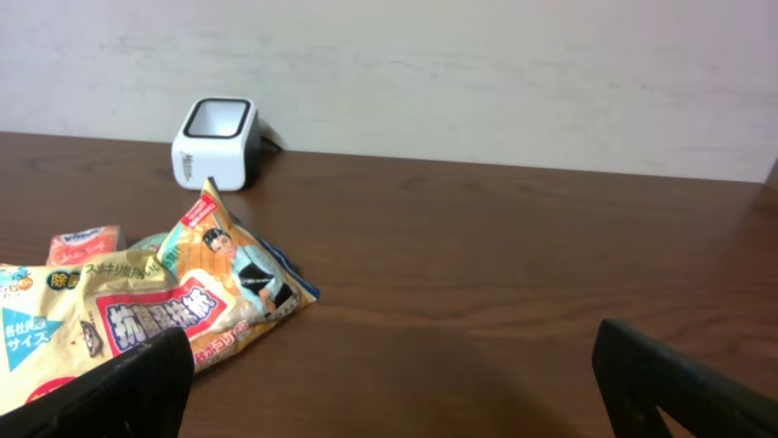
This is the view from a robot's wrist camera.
Lining my fingers up with the snack bag near <216, 286> takes a sideways move of 0.121m left.
From the hand's current position, the small white box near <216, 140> is to the left.
The camera sees the snack bag near <216, 286> at a depth of 0.280m.
Moving straight along its axis, the tool tip reaches the level of the small white box after 0.389m.
